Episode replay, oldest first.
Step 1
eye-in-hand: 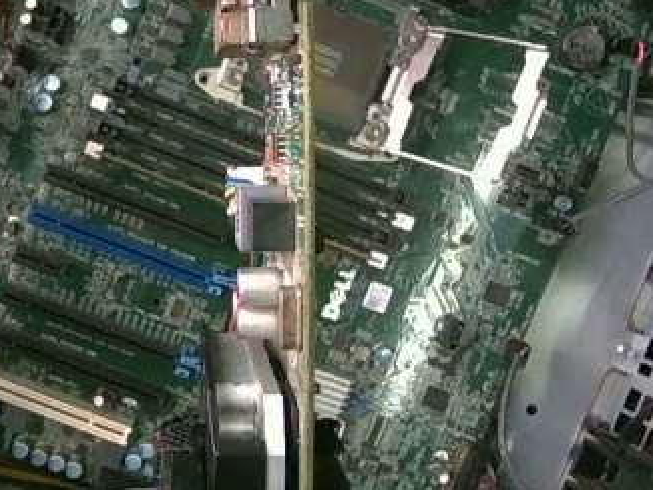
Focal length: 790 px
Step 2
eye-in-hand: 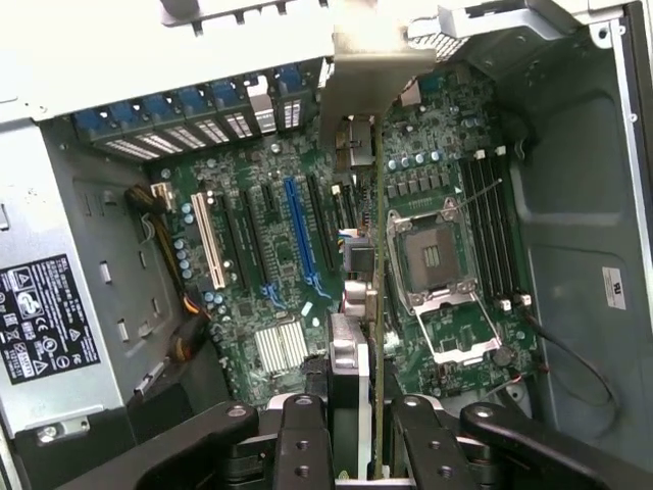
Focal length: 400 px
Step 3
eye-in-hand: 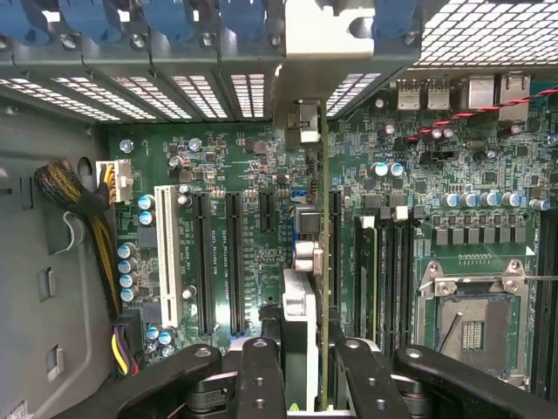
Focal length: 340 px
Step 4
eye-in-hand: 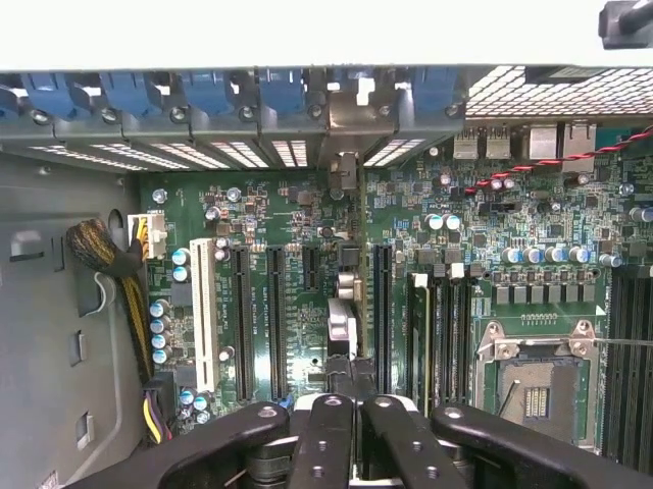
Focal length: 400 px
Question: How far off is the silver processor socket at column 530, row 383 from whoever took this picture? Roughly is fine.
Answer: About 10 in.

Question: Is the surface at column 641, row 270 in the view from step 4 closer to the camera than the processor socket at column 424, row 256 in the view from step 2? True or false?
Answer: True.

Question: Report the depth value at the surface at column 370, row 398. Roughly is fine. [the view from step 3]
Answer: About 3 in.

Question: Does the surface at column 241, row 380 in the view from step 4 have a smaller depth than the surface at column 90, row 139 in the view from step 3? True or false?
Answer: False.

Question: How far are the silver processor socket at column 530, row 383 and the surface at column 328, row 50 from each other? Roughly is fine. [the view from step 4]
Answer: About 9 in.

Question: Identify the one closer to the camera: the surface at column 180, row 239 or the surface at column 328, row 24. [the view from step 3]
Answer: The surface at column 328, row 24.

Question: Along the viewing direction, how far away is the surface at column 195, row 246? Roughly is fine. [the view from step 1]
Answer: About 15 in.

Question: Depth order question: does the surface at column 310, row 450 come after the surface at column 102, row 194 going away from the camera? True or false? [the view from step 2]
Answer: False.

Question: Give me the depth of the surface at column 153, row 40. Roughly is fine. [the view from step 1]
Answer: About 14 in.

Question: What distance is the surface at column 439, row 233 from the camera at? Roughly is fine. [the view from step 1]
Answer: About 15 in.

